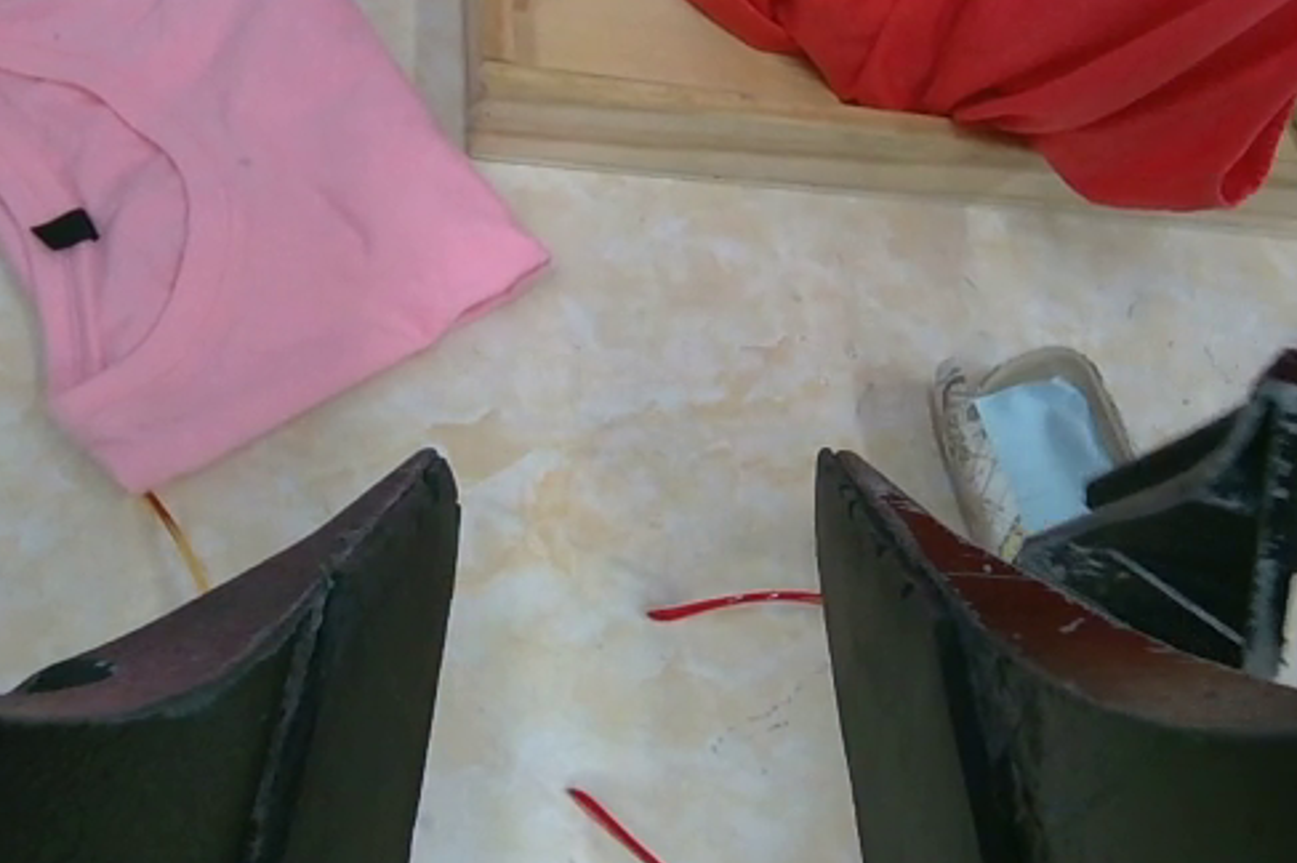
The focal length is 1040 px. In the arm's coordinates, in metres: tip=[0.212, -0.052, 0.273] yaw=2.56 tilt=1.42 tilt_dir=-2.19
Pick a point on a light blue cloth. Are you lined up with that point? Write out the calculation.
Light blue cloth: pixel (1039, 424)
Where the gripper would land, going straight down: (441, 767)
Offset right in the picture ~ 0.257 m
Offset up in the picture ~ 0.158 m
Picture right, in the arm's axes = (cos(yaw), sin(yaw)) = (cos(2.56), sin(2.56)) = (-0.836, 0.549)
Picture up, in the arm's axes = (-sin(yaw), cos(yaw)) = (-0.549, -0.836)
Move = offset right * picture right + offset up * picture up = 0.257 * (-0.836, 0.549) + 0.158 * (-0.549, -0.836) = (-0.302, 0.009) m
Goal = tip + move = (0.212, -0.052) + (-0.302, 0.009) = (-0.090, -0.043) m
Distance to move = sqrt((-0.302)**2 + 0.009**2) = 0.302 m
Lined up (within 0.02 m)? 0.302 >= 0.02, so no
